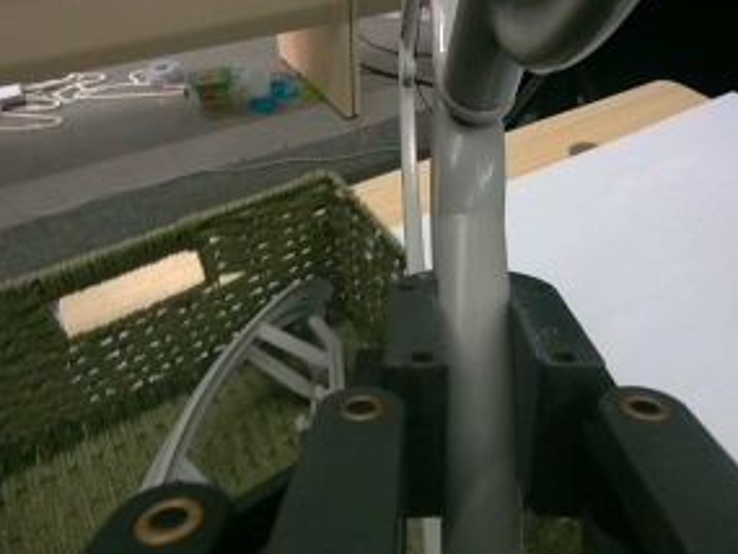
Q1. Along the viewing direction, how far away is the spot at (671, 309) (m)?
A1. I'd estimate 0.418 m.

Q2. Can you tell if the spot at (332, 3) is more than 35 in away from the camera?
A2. yes

